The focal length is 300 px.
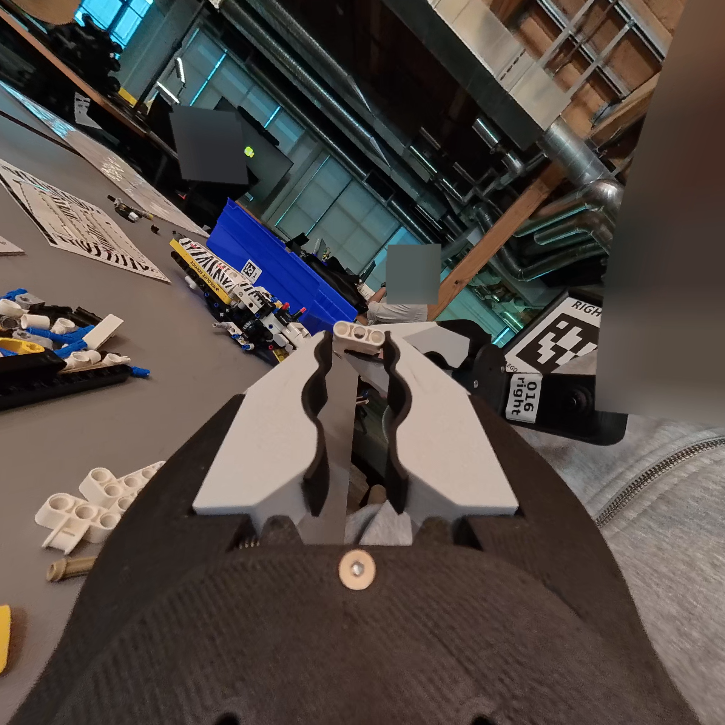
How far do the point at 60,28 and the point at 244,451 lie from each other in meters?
2.902

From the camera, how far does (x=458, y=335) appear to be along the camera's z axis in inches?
8.64

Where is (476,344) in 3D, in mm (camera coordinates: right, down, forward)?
(88, -14, 235)

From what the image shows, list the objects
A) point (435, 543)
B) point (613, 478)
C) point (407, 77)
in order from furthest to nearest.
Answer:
point (407, 77)
point (613, 478)
point (435, 543)

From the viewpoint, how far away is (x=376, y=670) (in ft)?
0.132

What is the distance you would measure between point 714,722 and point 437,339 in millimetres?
193

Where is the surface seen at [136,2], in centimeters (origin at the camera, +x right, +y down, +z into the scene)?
(-361.8, -577.4, 487.8)

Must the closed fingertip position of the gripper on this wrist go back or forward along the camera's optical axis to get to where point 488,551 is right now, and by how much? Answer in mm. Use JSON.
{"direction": "back", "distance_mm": 96}

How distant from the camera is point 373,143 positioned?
4881mm

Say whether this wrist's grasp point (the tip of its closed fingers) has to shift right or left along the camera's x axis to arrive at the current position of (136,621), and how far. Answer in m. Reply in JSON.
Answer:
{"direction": "left", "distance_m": 0.033}

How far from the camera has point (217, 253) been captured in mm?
604

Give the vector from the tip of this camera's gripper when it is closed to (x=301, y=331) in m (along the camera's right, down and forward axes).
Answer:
(-0.073, -0.022, 0.209)

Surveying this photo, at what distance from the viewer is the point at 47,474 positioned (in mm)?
114

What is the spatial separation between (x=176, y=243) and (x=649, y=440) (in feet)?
1.538

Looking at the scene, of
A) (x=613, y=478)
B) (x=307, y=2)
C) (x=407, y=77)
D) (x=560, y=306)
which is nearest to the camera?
(x=613, y=478)

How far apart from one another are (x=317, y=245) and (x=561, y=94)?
2.044 metres

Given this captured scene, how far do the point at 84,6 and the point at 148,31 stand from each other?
33.59 inches

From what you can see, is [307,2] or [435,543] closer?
[435,543]

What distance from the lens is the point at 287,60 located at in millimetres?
4585

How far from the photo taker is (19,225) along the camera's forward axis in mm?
223

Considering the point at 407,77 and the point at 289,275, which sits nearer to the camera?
the point at 289,275

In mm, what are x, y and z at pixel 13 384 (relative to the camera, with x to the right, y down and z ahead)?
(-143, 9, 124)

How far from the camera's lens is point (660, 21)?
1.997 m

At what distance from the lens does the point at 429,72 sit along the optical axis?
3.297 m

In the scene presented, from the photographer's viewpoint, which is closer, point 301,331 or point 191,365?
point 191,365

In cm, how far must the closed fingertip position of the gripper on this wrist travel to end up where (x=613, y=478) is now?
19.4

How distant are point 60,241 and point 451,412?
331mm
